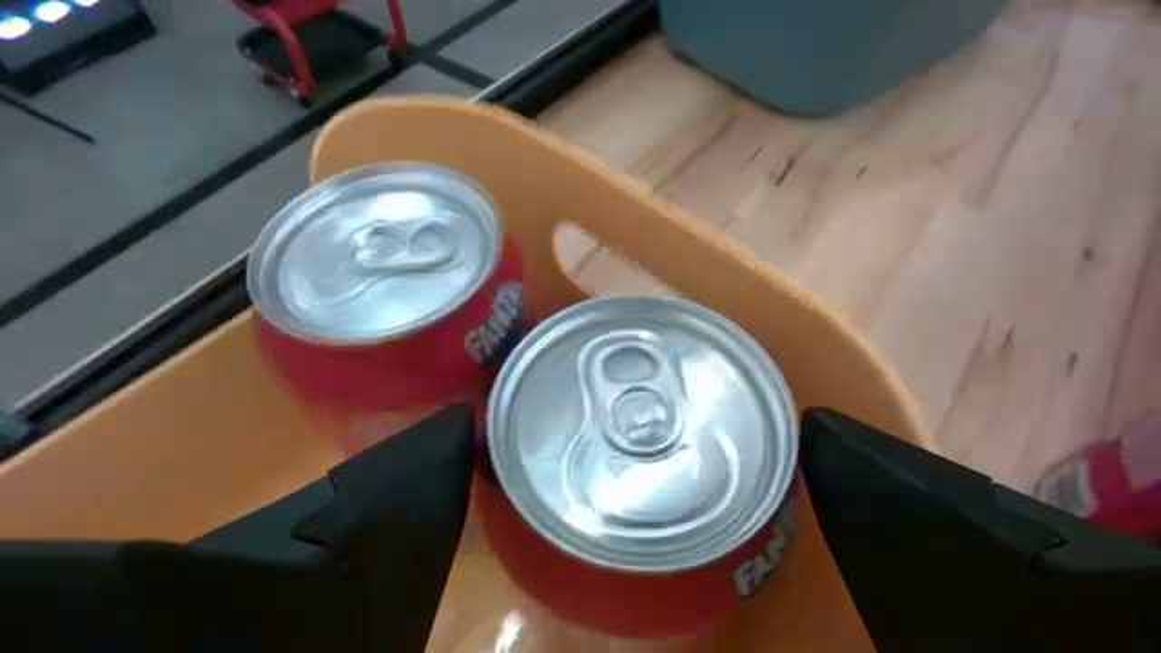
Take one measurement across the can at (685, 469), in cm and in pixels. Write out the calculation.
Real size ≈ 4.9 cm
Endpoints: (490, 460), (793, 474)
Size in pixels = √((793 - 490)² + (474 - 460)²) = 303 px
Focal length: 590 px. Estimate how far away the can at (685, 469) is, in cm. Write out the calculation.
Distance from the camera = focal length × real size / size in pixels = 590 × 4.9 / 303 = 9.5 cm
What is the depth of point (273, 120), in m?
1.919
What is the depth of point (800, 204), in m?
0.330
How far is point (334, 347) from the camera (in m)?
0.121
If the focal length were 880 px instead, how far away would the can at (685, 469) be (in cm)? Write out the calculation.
Distance from the camera = focal length × real size / size in pixels = 880 × 4.9 / 303 = 14.2 cm
